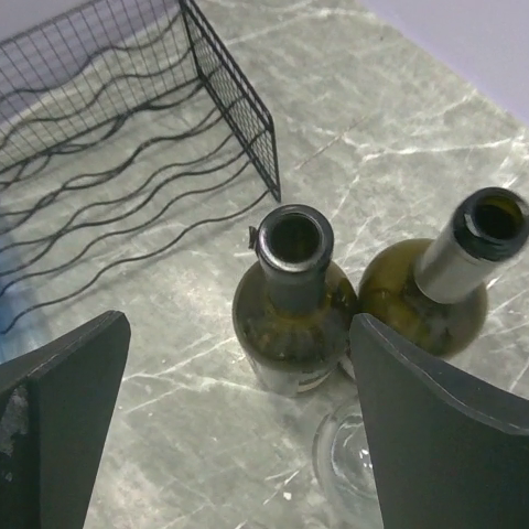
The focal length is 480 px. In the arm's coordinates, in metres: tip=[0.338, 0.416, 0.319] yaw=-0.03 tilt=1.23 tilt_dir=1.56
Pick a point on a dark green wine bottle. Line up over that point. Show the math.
Dark green wine bottle: at (293, 297)
Going straight down, the gripper lands at: (274, 403)
Offset right in the image ~ 0.019 m
Offset up in the image ~ 0.024 m
Image right, in the arm's axes = (cos(yaw), sin(yaw)) = (cos(-0.03), sin(-0.03)) = (1.000, -0.030)
Image up, in the arm's axes = (-sin(yaw), cos(yaw)) = (0.030, 1.000)
Move = offset right * image right + offset up * image up = 0.019 * (1.000, -0.030) + 0.024 * (0.030, 1.000) = (0.020, 0.023) m
New position = tip + move = (0.338, 0.416) + (0.020, 0.023) = (0.358, 0.439) m
Distance to move = sqrt(0.020**2 + 0.023**2) = 0.030 m
Lined up before moving (within 0.02 m)? 0.030 >= 0.02, so no
